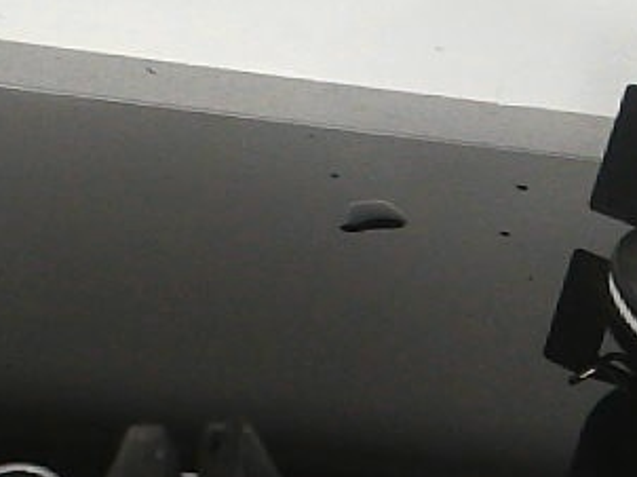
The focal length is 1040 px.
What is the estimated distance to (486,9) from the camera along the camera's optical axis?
22.02 inches

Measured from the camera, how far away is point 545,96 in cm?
58.4

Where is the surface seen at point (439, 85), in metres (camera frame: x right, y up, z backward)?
(0.065, 0.083, -0.574)

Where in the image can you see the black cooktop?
[152, 250]

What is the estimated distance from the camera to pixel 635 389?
12.52 inches

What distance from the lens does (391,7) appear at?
1.813 feet

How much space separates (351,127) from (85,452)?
0.285 meters

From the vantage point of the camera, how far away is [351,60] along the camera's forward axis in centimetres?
56.2

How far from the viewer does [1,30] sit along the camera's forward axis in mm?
529

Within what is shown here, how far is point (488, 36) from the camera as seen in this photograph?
22.27 inches

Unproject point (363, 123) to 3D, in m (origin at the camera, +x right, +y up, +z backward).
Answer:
(0.022, 0.056, -0.510)

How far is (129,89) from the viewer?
49.7cm
